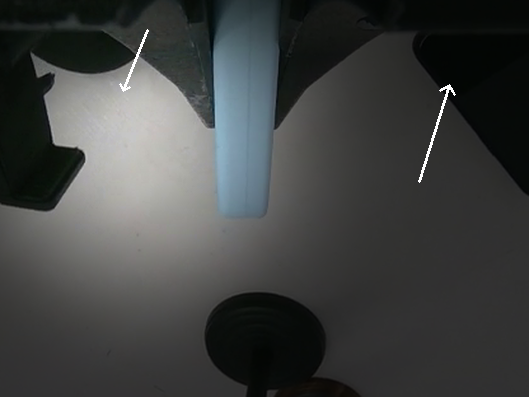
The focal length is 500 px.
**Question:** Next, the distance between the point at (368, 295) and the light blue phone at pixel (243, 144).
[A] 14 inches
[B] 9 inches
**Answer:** [A]

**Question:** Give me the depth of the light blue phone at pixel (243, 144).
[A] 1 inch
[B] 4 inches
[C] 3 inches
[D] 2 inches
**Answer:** [B]

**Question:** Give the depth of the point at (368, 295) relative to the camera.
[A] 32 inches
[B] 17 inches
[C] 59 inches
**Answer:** [B]

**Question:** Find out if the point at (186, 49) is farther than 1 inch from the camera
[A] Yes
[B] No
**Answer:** [A]

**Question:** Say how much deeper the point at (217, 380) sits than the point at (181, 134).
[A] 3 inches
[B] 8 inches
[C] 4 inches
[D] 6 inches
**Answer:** [D]

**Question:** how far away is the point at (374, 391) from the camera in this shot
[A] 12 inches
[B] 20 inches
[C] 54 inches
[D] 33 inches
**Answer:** [B]

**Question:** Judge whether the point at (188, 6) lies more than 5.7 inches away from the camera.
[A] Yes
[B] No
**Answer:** [B]

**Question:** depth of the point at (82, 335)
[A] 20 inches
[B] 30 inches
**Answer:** [A]

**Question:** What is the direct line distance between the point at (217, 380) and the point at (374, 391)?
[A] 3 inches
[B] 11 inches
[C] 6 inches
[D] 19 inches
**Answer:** [C]

